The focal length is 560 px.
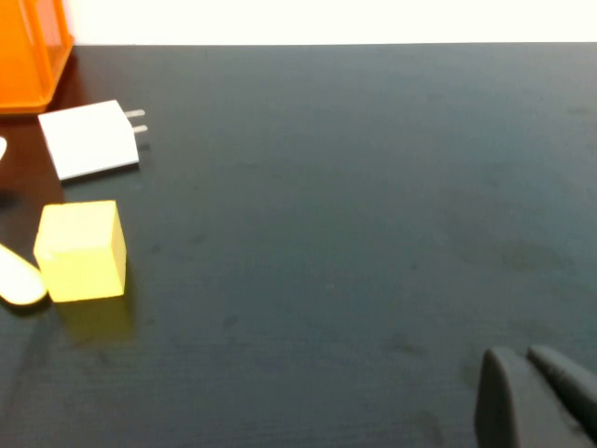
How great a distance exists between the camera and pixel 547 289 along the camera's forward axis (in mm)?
310

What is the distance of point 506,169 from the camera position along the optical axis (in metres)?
0.396

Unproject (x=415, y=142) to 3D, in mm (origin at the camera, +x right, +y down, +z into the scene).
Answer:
(88, -70, 421)

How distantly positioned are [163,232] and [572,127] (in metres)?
0.320

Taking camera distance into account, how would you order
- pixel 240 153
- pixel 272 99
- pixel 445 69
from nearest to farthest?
pixel 240 153 → pixel 272 99 → pixel 445 69

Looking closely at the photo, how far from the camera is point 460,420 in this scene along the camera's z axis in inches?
9.86

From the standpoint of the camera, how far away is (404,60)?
0.527 m

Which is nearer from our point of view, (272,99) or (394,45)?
(272,99)

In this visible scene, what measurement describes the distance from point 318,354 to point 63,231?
13.9cm

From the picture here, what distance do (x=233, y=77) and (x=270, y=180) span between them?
15.5 centimetres

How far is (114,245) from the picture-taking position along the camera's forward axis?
287 millimetres

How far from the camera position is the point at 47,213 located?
289mm

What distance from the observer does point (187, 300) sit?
0.980 ft

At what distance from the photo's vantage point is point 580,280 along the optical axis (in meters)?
0.316

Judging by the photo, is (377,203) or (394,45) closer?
(377,203)

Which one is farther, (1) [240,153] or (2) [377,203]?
(1) [240,153]

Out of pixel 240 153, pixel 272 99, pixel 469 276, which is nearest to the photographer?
pixel 469 276

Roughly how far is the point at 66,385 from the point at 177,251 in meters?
0.097

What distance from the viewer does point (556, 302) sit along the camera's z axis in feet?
0.996

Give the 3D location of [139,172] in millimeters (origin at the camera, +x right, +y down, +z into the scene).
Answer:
(-106, -43, 384)

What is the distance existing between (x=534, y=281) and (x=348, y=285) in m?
0.103

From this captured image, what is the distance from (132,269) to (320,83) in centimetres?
25.4

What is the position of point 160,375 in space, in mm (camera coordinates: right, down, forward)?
(-63, 65, 264)
